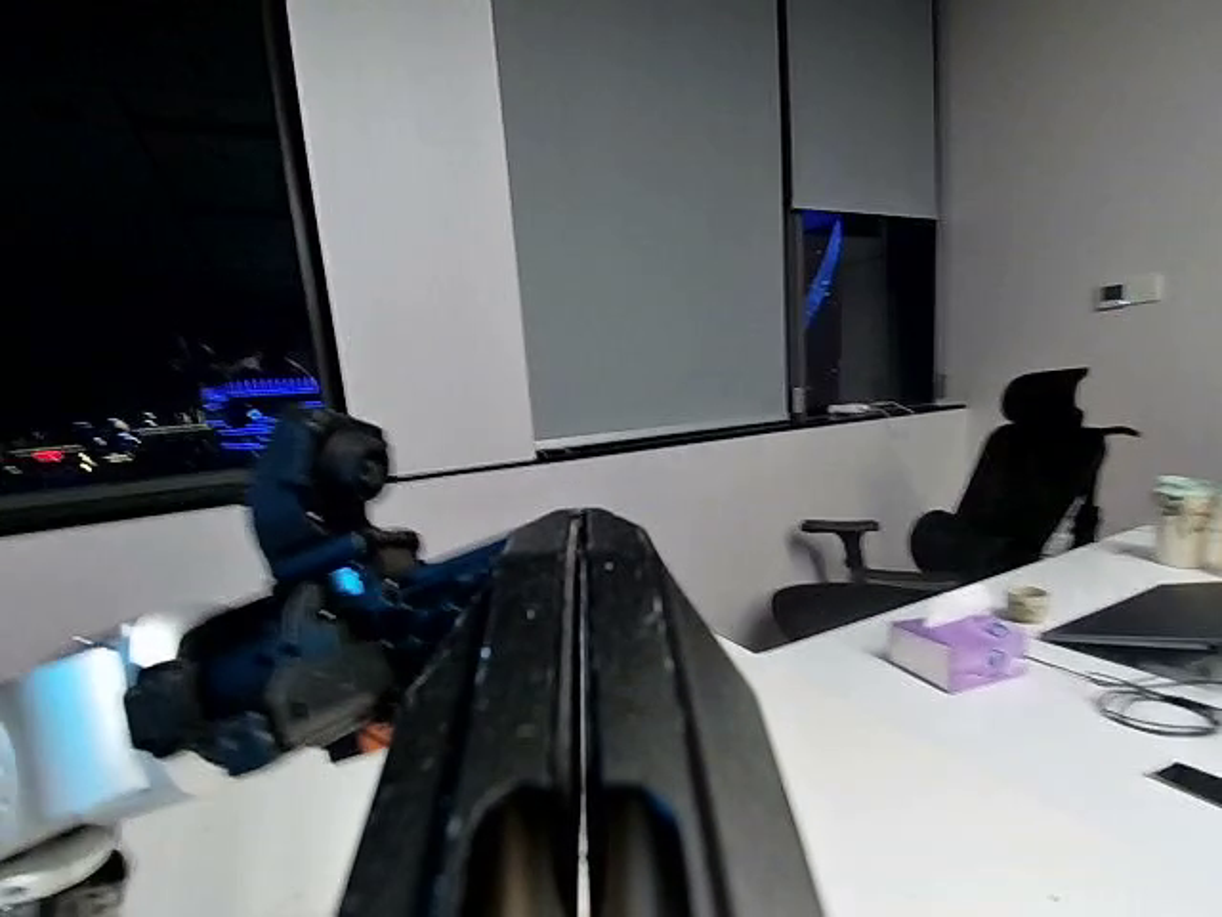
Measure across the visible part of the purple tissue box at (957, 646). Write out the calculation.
Real size ≈ 7.7 cm
Edges: (955, 622), (961, 690)
Apparent size = √((961 - 955)² + (690 - 622)²) = 68 px
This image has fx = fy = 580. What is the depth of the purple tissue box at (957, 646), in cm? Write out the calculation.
Distance = focal length × real size / apparent size = 580 × 7.7 / 68 = 65.7 cm
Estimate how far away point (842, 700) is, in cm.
67.5
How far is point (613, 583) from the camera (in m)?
0.073
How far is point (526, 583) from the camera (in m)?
0.072
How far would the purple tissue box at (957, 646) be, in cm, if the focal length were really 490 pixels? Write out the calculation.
Distance = focal length × real size / apparent size = 490 × 7.7 / 68 = 55.5 cm
